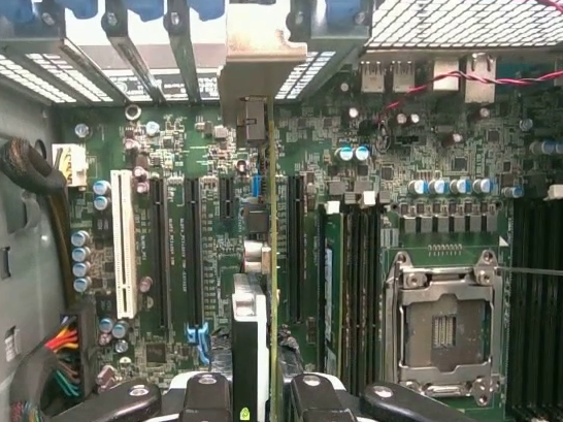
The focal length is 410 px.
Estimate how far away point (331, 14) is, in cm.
13.0
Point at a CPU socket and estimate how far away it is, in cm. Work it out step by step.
Pixel: (442, 314)
Edges: (440, 396), (444, 267)
Size in the image = √((444 - 440)² + (396 - 267)²) = 129 px
Physical size ≈ 8.4 cm
Distance from the camera = focal length · physical size / size in the image = 410 · 8.4 / 129 = 26.7 cm
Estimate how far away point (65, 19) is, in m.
0.131
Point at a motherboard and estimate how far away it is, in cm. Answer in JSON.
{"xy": [399, 200], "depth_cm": 25.0}
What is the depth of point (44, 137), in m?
0.230
